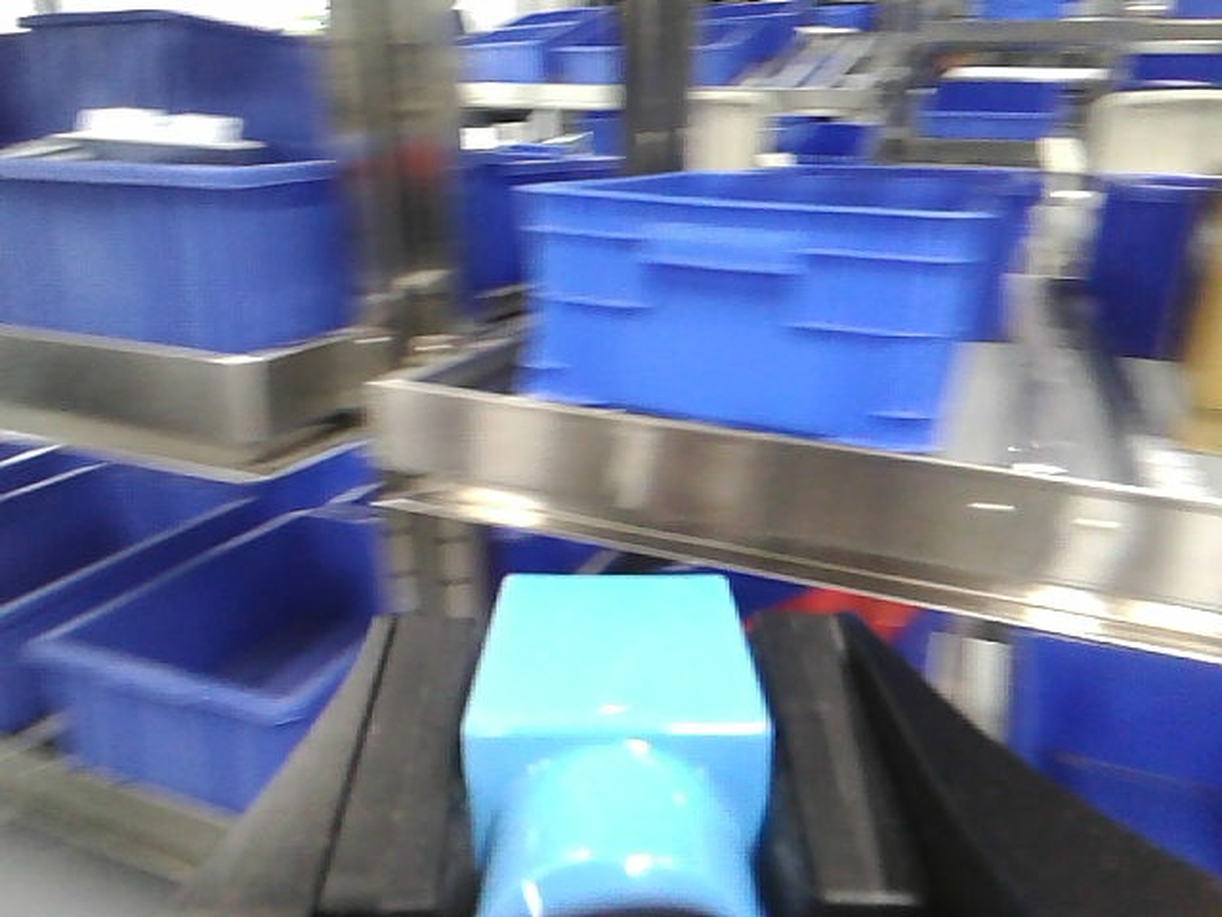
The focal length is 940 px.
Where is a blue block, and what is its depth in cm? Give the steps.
Location: (617, 730)
Endpoints: (463, 746), (770, 746)
Span in pixels = 770 - 463 = 307 px
Real span: about 2.9 cm
Depth = focal length * real span / span in pixels = 940 * 2.9 / 307 = 8.9 cm
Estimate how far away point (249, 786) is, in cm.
103.6
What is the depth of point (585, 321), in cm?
69.6
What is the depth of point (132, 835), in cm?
115.4
